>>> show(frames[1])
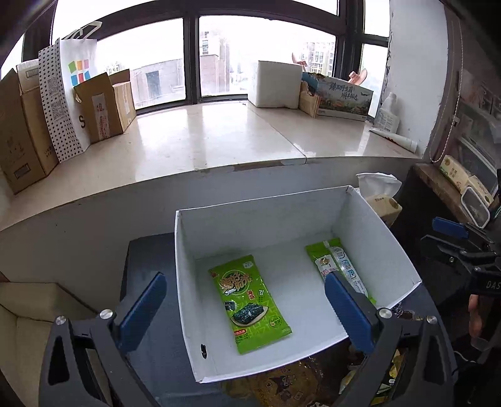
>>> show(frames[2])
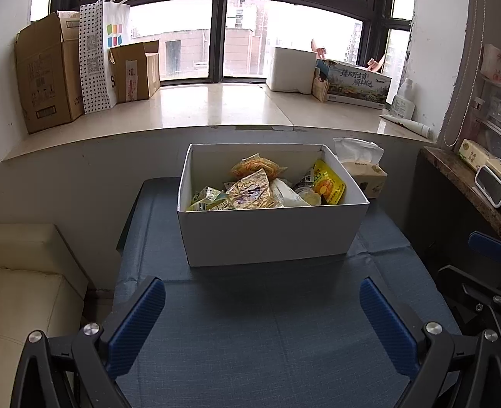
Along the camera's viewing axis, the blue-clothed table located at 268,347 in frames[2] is 28 cm out.
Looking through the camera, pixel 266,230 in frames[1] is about 31 cm away.
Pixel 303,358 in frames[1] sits 13 cm from the camera.
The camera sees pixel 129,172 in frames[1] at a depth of 30 cm.
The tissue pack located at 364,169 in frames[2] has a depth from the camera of 50 cm.
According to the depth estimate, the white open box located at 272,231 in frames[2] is 34 cm from the camera.
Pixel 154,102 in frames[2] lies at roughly 68 cm from the camera.
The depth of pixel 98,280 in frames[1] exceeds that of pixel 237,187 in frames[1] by 6 cm.
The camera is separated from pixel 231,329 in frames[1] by 24 cm.
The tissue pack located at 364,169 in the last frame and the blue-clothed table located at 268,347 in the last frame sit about 43 cm from each other.
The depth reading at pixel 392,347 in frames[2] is 7 cm.
